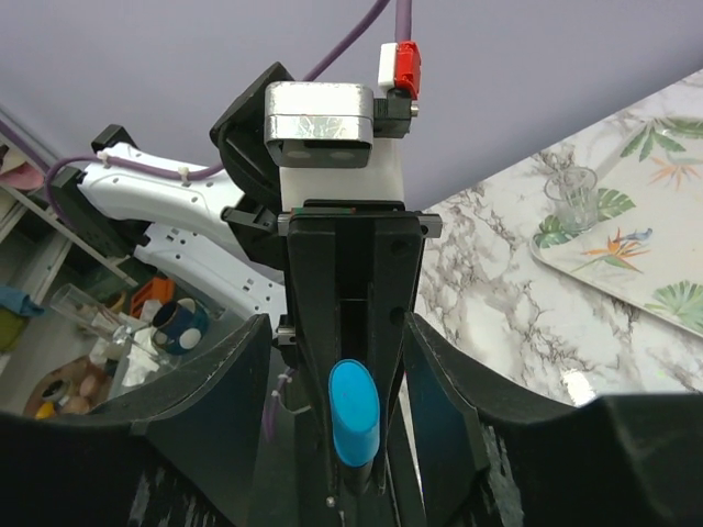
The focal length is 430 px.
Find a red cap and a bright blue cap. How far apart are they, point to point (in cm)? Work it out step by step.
Red cap: at (409, 60), depth ≈ 17.1 cm
Bright blue cap: at (355, 405), depth ≈ 13.4 cm
Offset across the image ≈ 12.7 cm
Depth offset = 17.1 - 13.4 = 3.7 cm
Straight-line distance = sqrt(offset across the image^2 + depth offset^2) = sqrt(12.7^2 + 3.7^2) = 13.2 cm
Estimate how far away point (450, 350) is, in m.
0.103
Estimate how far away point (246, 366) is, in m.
0.110
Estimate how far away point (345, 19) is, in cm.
59.8
